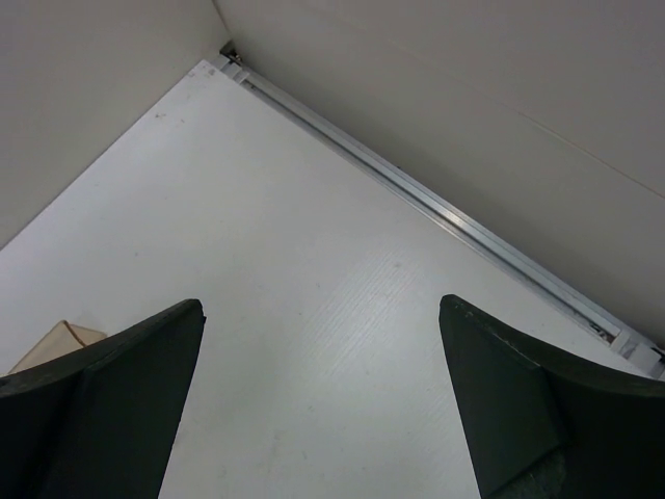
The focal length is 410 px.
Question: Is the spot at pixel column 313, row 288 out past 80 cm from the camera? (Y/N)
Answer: N.

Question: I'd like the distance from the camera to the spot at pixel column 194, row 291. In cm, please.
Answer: 48.9 cm.

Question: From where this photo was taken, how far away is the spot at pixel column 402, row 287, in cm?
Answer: 44.7 cm.

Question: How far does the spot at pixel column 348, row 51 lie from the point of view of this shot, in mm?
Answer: 425 mm.

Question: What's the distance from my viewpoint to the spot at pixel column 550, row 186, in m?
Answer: 0.358 m.

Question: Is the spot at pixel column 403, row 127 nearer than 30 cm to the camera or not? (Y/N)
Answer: N.

